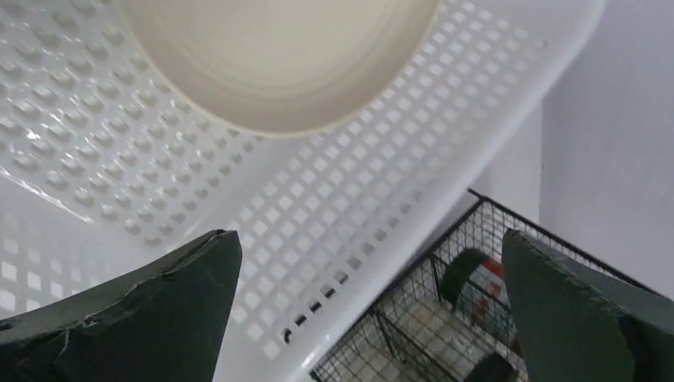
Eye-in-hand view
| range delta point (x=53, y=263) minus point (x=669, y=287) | -375 millimetres. |
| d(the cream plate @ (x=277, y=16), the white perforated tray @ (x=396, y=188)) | 117 millimetres. |
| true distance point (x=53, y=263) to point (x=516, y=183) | 517 millimetres. |
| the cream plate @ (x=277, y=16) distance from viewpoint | 260 millimetres. |
